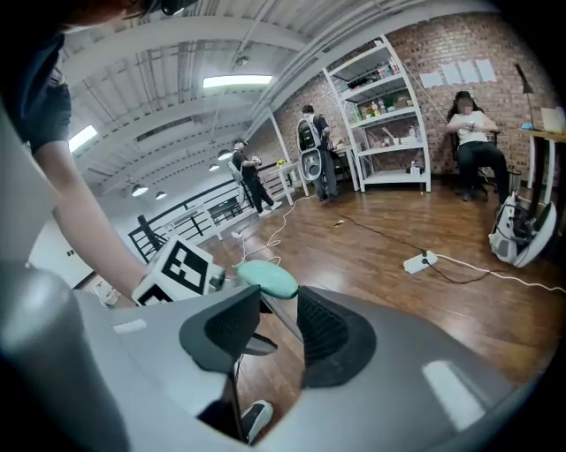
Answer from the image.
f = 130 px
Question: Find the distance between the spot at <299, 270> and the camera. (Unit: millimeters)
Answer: 755 mm.

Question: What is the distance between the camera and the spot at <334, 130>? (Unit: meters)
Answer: 2.020 m.

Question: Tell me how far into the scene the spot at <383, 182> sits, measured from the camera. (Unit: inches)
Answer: 54.2 in.

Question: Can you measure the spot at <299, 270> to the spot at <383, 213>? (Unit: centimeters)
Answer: 94.0 cm.

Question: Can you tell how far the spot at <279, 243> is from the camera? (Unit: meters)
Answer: 1.126 m.

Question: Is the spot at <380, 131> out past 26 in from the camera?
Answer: Yes.

